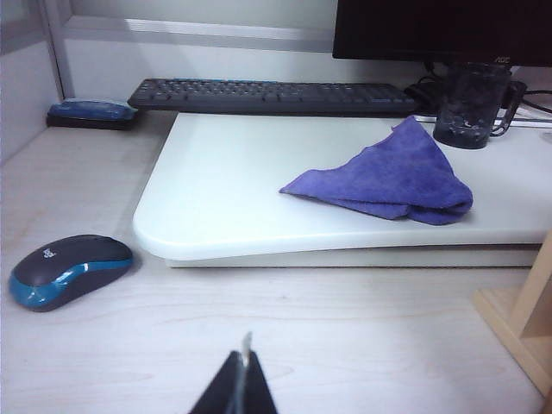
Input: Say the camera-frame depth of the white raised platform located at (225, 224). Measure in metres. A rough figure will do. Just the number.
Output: 0.34
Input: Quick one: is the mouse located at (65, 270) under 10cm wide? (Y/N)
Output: Y
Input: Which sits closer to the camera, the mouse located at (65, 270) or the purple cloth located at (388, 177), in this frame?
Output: mouse
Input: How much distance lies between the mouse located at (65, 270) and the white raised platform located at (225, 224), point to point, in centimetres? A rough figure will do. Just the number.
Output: 13
